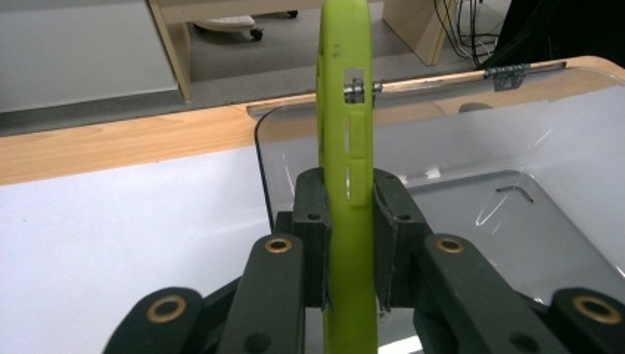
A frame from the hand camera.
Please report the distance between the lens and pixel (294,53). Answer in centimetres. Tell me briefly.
The depth of pixel (294,53) is 165.9 centimetres.
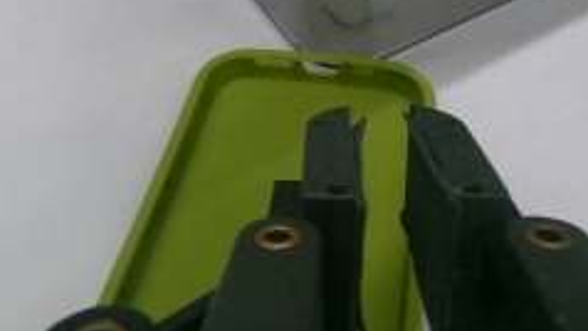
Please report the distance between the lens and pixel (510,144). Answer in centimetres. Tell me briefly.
The depth of pixel (510,144) is 16.4 centimetres.
